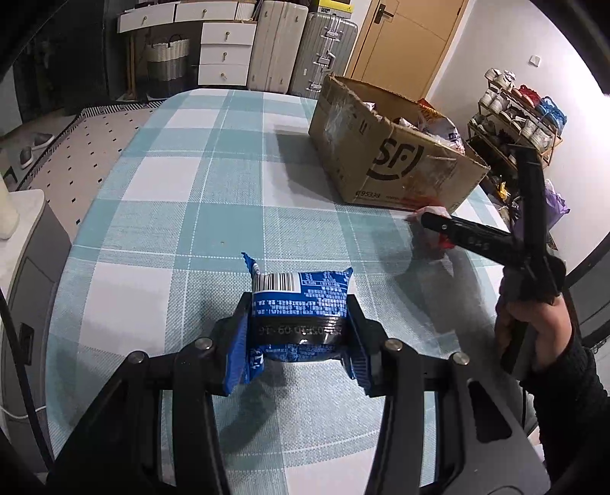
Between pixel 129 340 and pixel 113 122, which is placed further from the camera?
pixel 113 122

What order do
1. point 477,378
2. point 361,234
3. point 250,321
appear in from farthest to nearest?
point 361,234, point 250,321, point 477,378

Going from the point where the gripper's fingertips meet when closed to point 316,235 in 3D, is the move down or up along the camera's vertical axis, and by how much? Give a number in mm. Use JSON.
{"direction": "up", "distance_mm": 38}

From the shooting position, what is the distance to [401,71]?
5.657 feet

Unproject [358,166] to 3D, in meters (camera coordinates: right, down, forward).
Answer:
(0.054, -0.067, 0.203)

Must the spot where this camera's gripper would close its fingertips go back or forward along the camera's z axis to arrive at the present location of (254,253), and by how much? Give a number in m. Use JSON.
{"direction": "forward", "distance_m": 0.058}

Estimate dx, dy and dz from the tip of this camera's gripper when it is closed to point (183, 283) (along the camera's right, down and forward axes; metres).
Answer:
(-0.085, -0.002, 0.027)

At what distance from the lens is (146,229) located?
0.175 meters

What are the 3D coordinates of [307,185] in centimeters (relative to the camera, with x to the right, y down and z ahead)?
(0.9, -6.0, 25.7)

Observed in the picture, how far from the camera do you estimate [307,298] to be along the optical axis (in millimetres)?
100

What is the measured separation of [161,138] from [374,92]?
0.992 feet

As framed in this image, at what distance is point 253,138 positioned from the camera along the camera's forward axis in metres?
0.292

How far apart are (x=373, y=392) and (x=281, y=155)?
27.1 centimetres

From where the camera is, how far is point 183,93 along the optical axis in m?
0.356

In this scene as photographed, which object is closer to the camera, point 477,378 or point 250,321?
point 477,378

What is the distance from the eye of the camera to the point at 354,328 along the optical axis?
8.8 centimetres

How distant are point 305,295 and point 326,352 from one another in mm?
27

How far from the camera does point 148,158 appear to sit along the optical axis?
22.7 cm

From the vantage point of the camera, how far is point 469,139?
4.695 ft

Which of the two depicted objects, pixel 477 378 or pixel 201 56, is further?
pixel 201 56

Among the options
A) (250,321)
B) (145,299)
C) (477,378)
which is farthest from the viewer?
(145,299)

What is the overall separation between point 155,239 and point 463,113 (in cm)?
250.7

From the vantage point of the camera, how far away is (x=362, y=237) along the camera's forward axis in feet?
0.748

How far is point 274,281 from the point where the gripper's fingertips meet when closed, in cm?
3.2

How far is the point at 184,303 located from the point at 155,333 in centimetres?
3.2

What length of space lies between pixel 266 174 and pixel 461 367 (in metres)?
0.245

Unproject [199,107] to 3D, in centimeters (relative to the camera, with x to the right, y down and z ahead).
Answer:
(-16.8, -22.2, 32.5)
